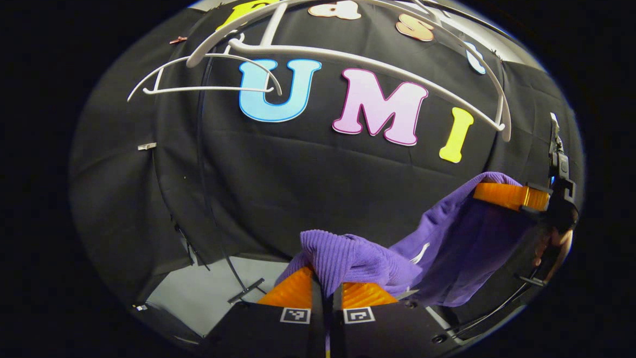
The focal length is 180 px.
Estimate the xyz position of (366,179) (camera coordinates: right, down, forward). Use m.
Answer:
(0.194, 0.003, 0.670)

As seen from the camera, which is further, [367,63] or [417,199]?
[417,199]

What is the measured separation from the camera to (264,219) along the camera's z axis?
30.05 inches

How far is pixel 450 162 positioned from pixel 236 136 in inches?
35.48

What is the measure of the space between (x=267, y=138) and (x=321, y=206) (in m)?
0.387

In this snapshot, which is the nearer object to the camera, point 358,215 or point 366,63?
point 366,63

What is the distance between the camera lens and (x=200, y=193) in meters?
0.724

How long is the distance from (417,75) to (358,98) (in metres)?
0.282

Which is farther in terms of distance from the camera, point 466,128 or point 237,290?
point 237,290

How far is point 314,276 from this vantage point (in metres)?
0.101

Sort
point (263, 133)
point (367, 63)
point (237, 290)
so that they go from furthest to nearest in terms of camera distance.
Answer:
point (237, 290), point (263, 133), point (367, 63)

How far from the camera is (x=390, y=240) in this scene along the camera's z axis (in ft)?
2.684

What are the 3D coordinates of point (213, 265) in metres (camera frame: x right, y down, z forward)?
(-0.747, 0.679, 0.912)

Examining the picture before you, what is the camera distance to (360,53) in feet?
1.515

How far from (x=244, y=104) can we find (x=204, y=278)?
1.210 metres

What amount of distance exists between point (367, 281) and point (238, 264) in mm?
1184

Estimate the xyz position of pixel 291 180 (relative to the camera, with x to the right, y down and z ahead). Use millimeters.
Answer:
(-103, 8, 676)

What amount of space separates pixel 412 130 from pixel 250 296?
128.9 cm

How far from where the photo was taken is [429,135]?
0.565 m

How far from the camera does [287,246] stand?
0.843 metres

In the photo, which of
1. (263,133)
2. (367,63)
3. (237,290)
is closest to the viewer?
(367,63)

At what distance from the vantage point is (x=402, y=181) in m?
0.658

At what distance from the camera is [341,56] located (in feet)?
1.507
